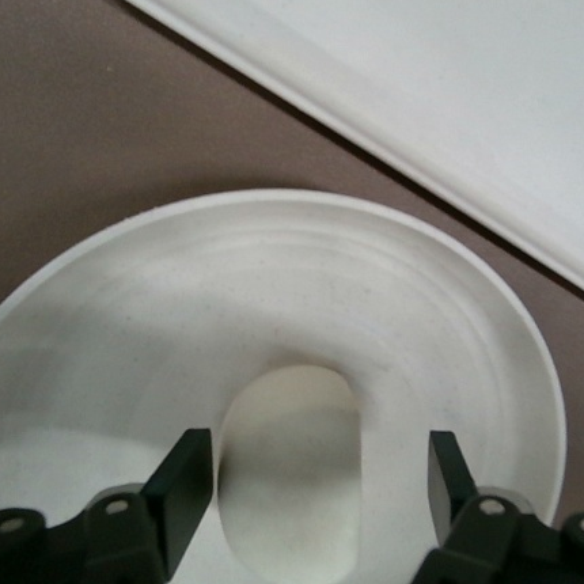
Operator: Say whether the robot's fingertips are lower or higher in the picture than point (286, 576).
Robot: Higher.
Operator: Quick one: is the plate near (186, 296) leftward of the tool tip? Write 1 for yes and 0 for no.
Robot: 1
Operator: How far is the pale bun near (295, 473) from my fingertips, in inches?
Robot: 0.6in.
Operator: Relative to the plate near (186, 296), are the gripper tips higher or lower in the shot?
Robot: Lower.
